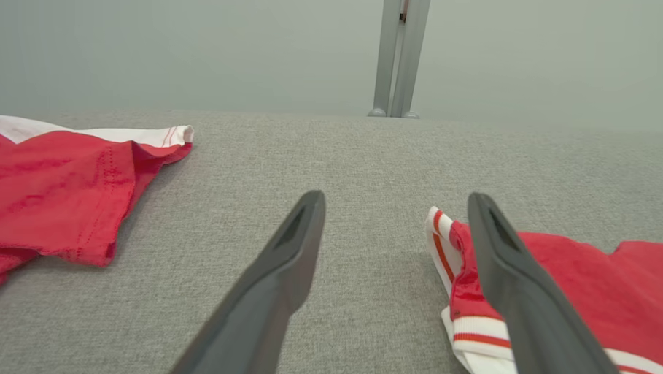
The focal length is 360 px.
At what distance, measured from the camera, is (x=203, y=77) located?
2.246ft

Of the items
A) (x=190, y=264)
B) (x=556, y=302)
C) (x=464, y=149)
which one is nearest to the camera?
(x=556, y=302)

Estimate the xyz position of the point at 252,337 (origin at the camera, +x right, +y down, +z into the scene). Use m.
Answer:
(-0.014, 0.028, 0.069)

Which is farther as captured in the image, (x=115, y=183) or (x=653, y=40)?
(x=653, y=40)

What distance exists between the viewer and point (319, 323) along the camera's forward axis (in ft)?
0.617

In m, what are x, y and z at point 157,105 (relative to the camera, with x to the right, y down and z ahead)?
(-0.319, -0.152, 0.711)

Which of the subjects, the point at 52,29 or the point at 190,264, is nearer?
the point at 190,264

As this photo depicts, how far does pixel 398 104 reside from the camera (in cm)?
72.8

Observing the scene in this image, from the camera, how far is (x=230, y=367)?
6.4 cm

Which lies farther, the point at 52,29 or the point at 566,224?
the point at 52,29

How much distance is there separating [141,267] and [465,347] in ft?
0.590

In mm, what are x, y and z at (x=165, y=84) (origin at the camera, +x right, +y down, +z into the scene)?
(-295, -186, 688)

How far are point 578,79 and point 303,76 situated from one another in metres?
0.588

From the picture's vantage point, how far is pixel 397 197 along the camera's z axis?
27.1cm

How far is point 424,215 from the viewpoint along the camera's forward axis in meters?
0.254

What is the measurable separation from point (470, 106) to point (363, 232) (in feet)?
1.957

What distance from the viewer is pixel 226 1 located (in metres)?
0.612

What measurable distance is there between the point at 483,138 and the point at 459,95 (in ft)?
1.245

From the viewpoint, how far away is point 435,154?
332 millimetres

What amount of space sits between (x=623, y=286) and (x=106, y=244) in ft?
0.933

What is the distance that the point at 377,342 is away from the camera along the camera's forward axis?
179 millimetres

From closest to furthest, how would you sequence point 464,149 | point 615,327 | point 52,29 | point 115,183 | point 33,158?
1. point 615,327
2. point 115,183
3. point 33,158
4. point 464,149
5. point 52,29

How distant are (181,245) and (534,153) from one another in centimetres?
33.3
